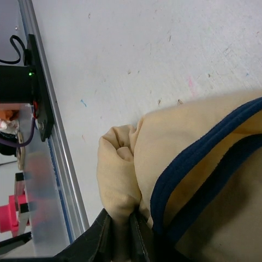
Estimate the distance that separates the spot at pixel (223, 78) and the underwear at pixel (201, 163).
Roughly 3.4cm in a straight line.
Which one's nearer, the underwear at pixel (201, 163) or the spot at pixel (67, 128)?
The closer one is the underwear at pixel (201, 163).
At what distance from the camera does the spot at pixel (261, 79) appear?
It's 7.1cm away.
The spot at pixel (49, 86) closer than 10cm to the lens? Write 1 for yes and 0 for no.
0
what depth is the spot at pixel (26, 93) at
About 33.5cm from the camera.
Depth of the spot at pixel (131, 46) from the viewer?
Looks like 12.8cm.
